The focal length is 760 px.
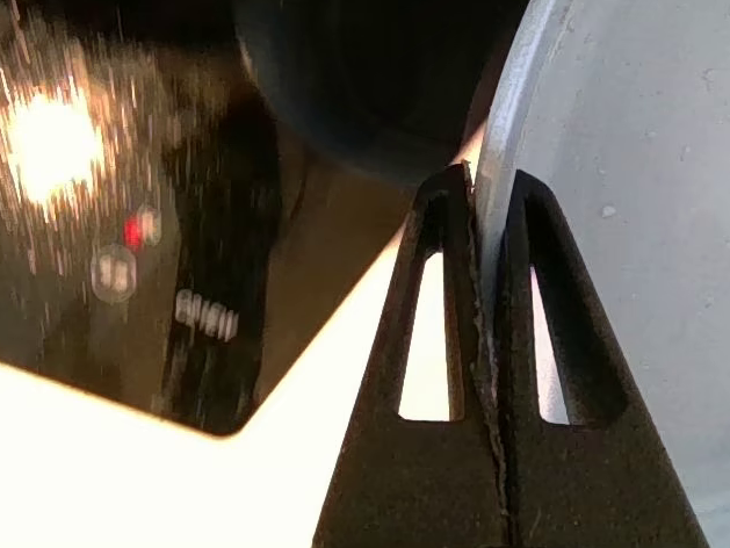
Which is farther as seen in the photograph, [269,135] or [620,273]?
[269,135]

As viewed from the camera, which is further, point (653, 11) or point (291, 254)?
point (291, 254)

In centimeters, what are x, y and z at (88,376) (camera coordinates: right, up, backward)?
(-8.4, -3.1, -23.5)

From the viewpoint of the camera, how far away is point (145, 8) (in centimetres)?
18.3

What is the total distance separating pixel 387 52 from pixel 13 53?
0.305 ft

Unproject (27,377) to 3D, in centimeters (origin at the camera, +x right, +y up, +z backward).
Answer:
(-10.1, -3.1, -23.1)

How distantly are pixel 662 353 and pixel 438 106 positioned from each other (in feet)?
0.300

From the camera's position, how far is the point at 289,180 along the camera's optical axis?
0.215 meters

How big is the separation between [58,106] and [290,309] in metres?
0.089

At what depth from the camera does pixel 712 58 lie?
0.145 m

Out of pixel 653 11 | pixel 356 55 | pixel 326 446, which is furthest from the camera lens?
pixel 326 446

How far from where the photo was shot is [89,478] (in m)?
0.257

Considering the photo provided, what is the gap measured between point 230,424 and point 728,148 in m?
0.176

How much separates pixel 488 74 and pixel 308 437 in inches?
5.34

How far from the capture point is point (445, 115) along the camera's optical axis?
0.701 ft

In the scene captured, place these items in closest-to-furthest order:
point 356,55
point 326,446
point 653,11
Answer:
point 653,11
point 356,55
point 326,446

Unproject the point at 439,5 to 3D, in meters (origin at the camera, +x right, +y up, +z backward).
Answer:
(0.020, 0.071, -0.196)

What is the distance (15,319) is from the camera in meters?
0.220

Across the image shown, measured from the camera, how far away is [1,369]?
22.8 cm

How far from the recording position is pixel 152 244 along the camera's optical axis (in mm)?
217

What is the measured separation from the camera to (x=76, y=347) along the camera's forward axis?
9.02 inches

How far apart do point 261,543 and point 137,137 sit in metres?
0.165

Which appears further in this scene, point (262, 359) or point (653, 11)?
point (262, 359)
